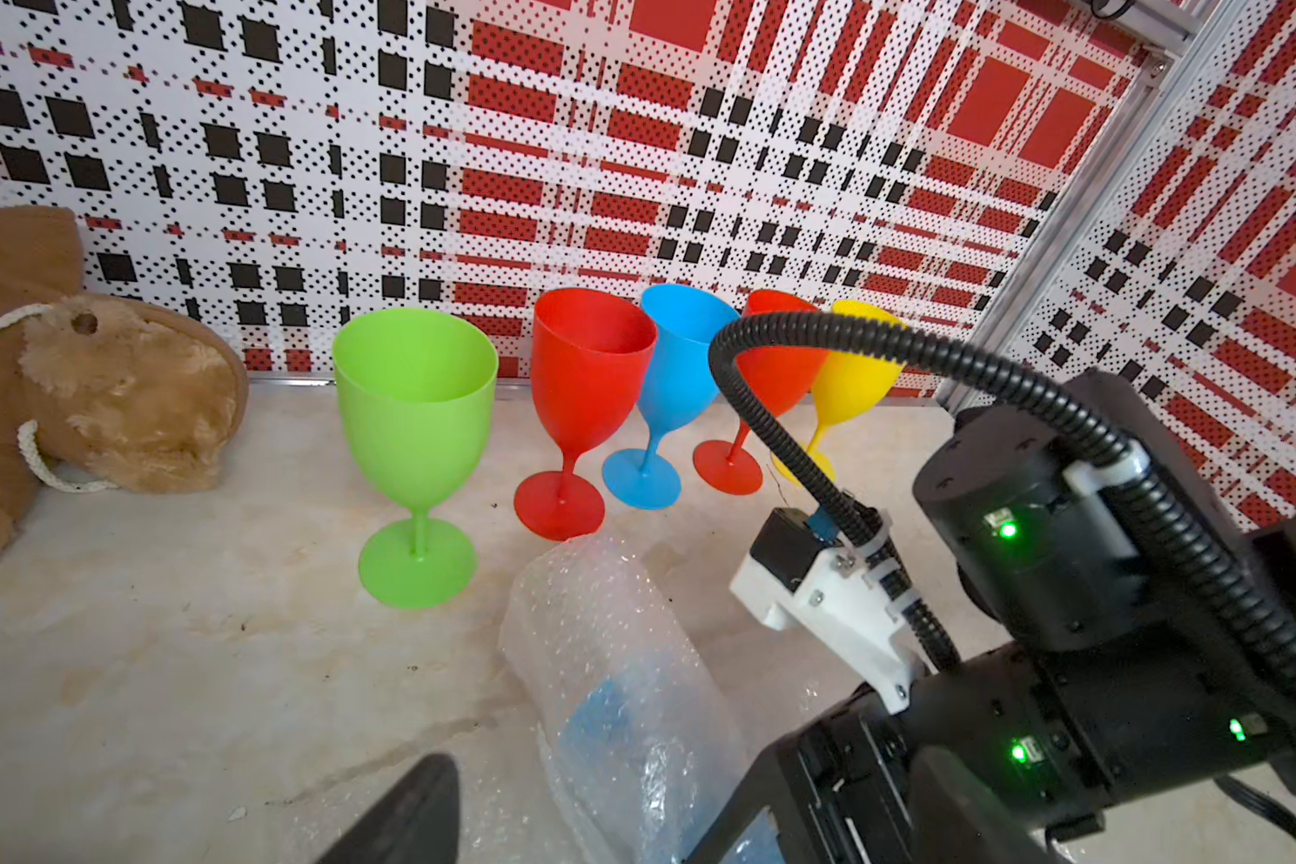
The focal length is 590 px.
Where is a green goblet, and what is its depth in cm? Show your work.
Location: (413, 359)
Edge pixels: (410, 309), (444, 602)
Span in pixels = sqrt((444 - 410)^2 + (602 - 309)^2) = 295 px
Physical span ≈ 18.6 cm
Distance from the camera = focal length * physical span / span in pixels = 590 * 18.6 / 295 = 37.2 cm
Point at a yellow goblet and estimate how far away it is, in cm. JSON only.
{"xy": [855, 381], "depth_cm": 53.7}
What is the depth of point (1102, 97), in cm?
65.9
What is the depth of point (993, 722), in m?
0.188
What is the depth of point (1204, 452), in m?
0.631
